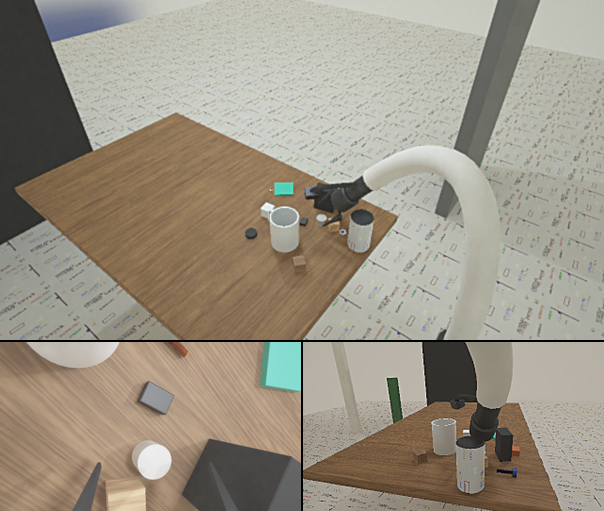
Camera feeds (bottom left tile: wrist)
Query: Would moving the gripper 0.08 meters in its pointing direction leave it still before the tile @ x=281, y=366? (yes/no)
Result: yes
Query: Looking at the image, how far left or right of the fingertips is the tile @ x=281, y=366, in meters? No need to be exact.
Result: 0.15 meters to the right
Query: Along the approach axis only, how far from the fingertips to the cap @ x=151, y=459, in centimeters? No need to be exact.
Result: approx. 2 centimeters
